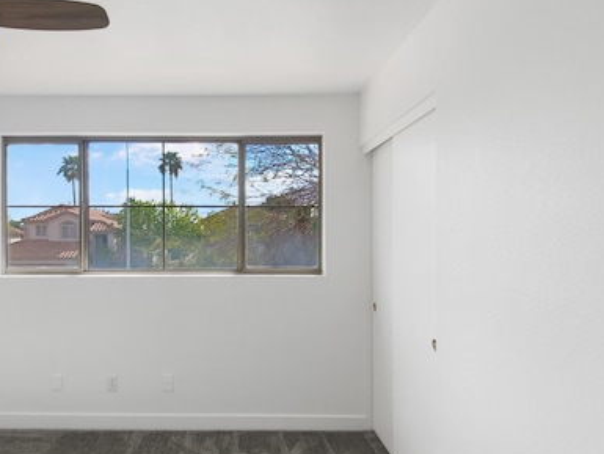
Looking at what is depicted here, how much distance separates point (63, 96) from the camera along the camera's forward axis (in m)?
3.12

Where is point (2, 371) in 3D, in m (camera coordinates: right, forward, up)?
(-2.21, 2.95, -1.06)

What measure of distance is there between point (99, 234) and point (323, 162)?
1778mm

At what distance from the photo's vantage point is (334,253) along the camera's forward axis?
3.31m

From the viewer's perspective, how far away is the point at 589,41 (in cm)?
123

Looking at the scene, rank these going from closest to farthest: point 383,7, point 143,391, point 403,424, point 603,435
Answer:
point 603,435 < point 383,7 < point 403,424 < point 143,391

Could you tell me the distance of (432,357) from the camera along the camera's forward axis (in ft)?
7.45

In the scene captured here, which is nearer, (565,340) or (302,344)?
(565,340)

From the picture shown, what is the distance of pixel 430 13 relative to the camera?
2188 millimetres

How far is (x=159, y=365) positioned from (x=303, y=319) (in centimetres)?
111

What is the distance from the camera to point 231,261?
10.9 ft

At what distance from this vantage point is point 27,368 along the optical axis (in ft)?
9.78

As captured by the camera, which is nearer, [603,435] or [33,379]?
[603,435]

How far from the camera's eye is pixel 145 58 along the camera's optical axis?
2505mm

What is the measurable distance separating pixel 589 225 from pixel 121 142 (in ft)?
9.85

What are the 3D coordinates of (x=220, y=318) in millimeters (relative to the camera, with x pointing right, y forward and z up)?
(-613, 3196, -671)

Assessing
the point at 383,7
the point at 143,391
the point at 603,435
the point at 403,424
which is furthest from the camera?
the point at 143,391

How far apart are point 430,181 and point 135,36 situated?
1645 mm

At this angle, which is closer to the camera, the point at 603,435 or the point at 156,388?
the point at 603,435

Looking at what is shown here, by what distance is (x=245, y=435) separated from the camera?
308 centimetres

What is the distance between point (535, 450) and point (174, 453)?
2.20 meters

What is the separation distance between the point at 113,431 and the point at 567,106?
3.23 m

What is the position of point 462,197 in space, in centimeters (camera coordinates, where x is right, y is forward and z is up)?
(60, 187, 11)
